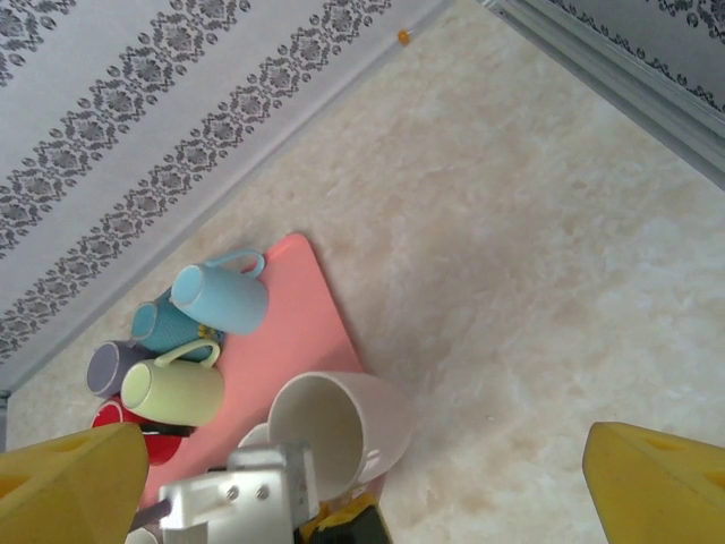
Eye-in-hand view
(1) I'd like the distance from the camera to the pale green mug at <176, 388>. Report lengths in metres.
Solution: Approx. 0.538 m
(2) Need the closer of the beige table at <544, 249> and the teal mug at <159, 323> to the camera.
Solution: The beige table
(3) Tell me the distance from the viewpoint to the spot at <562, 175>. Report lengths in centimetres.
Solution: Approx. 46.6 cm
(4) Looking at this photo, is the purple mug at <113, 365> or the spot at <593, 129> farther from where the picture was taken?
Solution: The purple mug at <113, 365>
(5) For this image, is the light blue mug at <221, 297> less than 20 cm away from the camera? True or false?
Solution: False
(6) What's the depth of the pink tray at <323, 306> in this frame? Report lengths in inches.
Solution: Approx. 22.1 in
